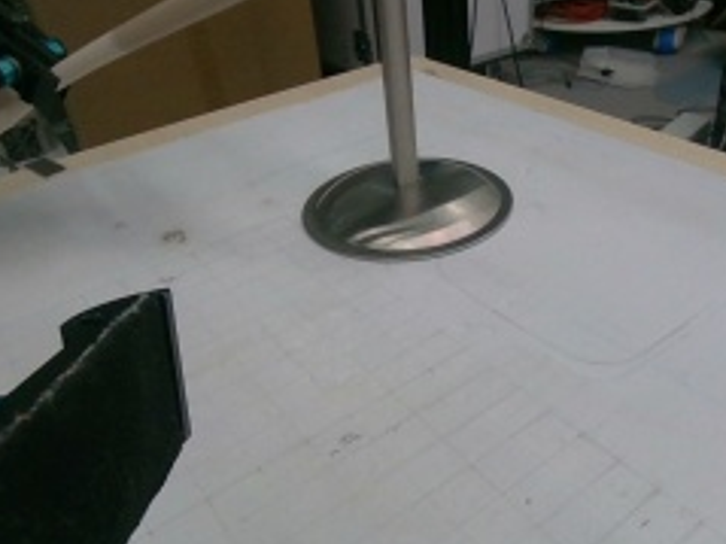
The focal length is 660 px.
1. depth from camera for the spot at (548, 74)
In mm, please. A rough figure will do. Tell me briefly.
2669 mm from the camera.
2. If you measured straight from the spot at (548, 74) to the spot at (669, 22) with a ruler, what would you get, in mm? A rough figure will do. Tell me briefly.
Around 552 mm, point to point.
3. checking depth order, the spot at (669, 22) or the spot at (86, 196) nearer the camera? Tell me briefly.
Should be the spot at (86, 196).
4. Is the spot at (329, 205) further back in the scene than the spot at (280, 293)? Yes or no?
Yes
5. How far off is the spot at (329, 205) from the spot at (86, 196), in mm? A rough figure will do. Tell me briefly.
It comes to 210 mm.
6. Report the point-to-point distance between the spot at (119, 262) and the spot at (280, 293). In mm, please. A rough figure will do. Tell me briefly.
Roughly 126 mm in a straight line.
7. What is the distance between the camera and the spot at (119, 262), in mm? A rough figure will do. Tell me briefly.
It's 452 mm away.
